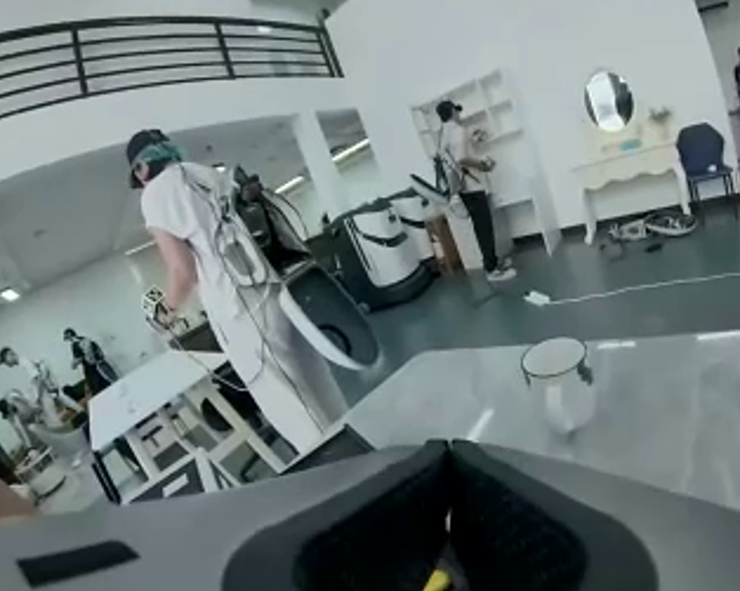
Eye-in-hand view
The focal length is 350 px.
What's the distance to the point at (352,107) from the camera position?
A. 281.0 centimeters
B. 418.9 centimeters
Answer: B. 418.9 centimeters
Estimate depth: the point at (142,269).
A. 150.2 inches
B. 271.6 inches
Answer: B. 271.6 inches
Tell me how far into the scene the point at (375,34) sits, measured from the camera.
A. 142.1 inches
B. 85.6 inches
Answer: A. 142.1 inches
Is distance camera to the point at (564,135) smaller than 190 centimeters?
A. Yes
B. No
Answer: B. No
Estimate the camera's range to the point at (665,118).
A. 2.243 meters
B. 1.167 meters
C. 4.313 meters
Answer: A. 2.243 meters
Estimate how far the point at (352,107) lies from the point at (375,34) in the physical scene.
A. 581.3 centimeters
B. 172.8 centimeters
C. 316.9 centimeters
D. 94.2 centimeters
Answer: D. 94.2 centimeters
